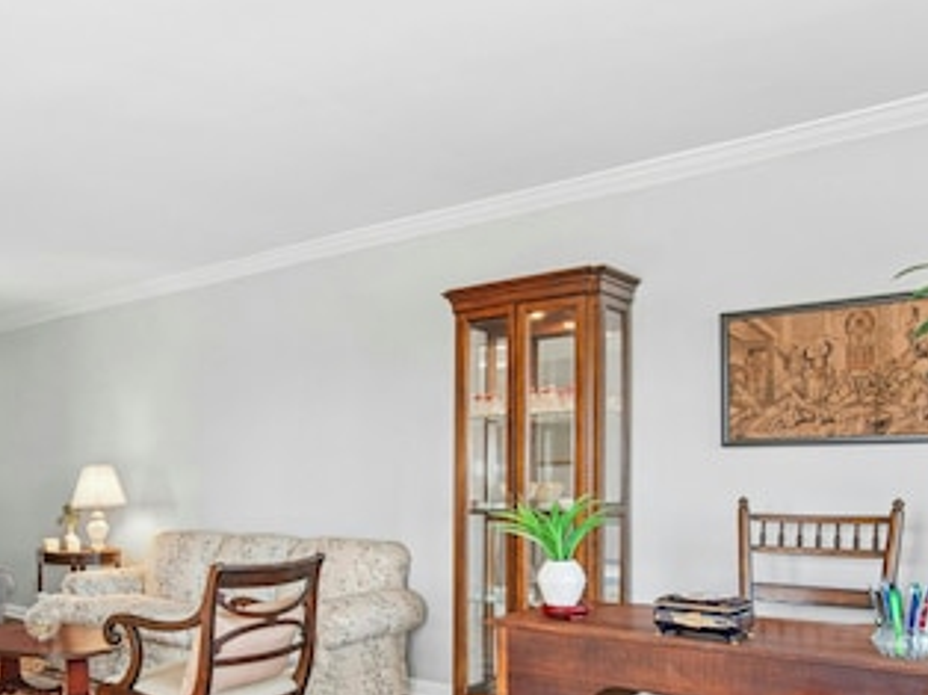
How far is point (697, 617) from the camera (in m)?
2.35
